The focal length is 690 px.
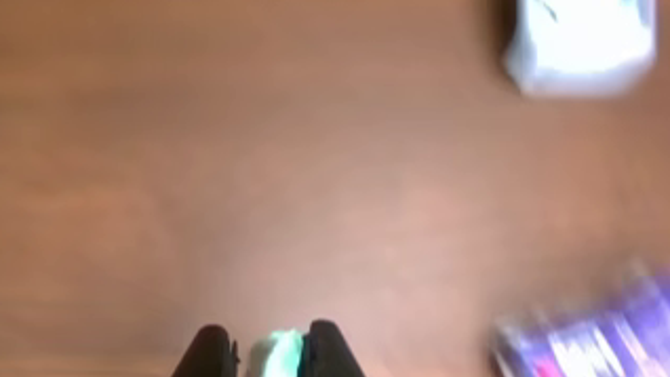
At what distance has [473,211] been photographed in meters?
0.53

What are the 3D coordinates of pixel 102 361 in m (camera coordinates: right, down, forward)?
(-0.160, 0.118, 0.468)

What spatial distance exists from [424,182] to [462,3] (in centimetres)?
16.0

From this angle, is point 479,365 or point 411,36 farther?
point 411,36

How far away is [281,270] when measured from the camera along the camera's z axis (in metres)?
0.50

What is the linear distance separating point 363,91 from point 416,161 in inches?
2.67

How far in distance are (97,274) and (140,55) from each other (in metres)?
0.17

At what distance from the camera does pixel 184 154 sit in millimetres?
510

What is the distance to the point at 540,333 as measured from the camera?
18.83 inches

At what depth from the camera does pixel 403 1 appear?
0.57 metres

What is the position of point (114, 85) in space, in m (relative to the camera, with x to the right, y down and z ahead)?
(-0.172, -0.080, 0.515)

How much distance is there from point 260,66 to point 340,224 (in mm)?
139

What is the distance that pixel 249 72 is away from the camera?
1.747 feet

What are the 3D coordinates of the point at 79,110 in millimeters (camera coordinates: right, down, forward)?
(-197, -60, 506)

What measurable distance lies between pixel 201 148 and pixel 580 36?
292 mm

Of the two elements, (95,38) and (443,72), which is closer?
(95,38)

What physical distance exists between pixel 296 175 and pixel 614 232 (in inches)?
9.46

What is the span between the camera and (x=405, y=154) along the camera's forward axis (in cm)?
53.3

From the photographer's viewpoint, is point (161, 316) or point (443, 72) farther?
point (443, 72)

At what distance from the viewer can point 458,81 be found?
0.56 metres

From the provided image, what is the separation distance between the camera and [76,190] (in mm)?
492
